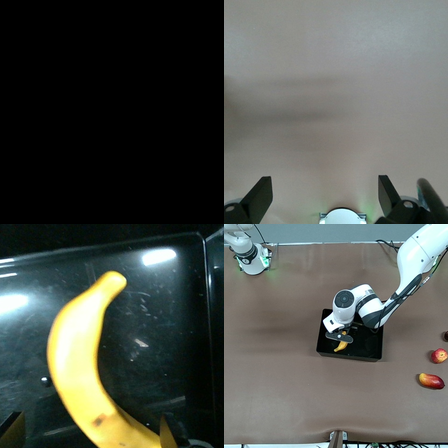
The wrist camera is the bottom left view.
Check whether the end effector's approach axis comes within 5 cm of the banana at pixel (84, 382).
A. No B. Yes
B
